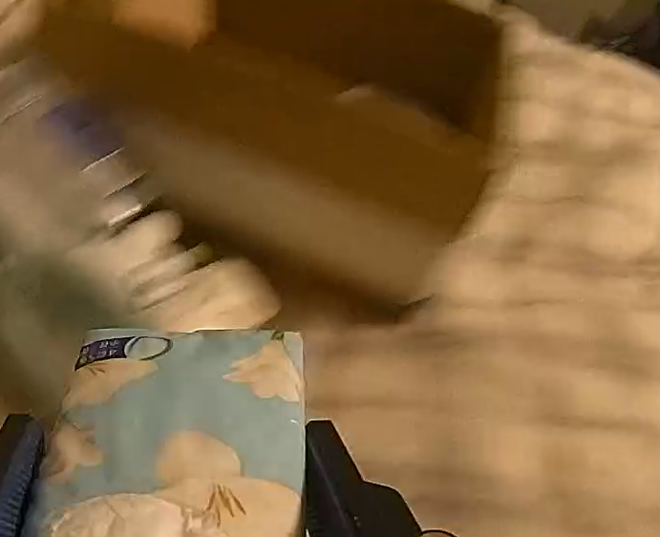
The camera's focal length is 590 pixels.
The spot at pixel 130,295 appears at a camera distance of 19.8cm.
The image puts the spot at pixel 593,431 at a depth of 21.1cm.
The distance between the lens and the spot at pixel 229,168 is 25.3cm.
